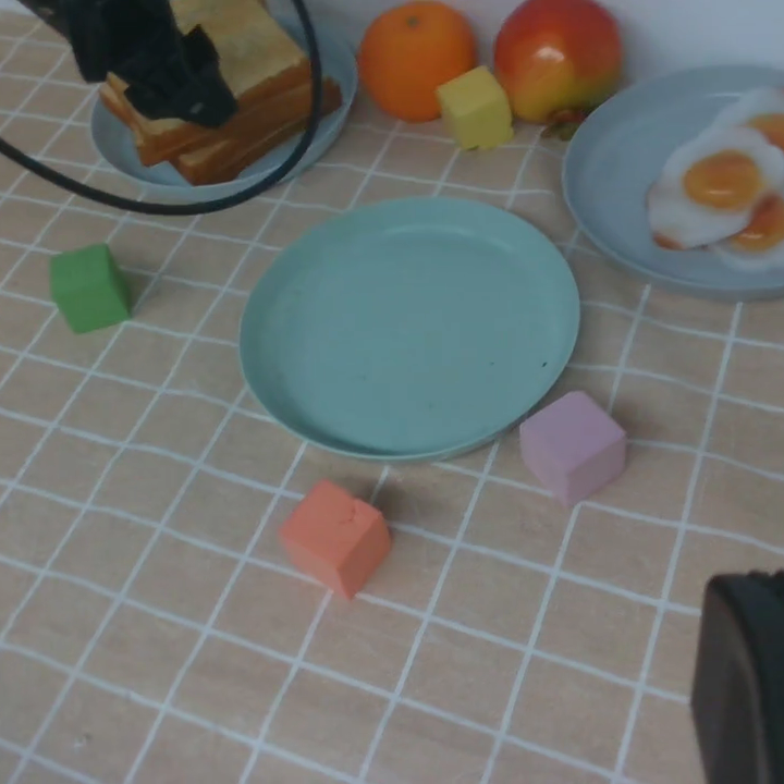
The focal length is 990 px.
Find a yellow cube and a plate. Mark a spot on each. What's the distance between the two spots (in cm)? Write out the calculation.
Yellow cube: at (473, 99), depth: about 60.6 cm
Plate: at (411, 314), depth: about 55.6 cm
Offset across the image: about 14.2 cm
Depth offset = 60.6 - 55.6 = 5.0 cm
Distance = sqrt(offset across the image^2 + depth offset^2) = sqrt(14.2^2 + 5.0^2) = 15.1 cm
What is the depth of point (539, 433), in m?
0.459
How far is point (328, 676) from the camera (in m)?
0.444
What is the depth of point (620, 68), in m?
0.602
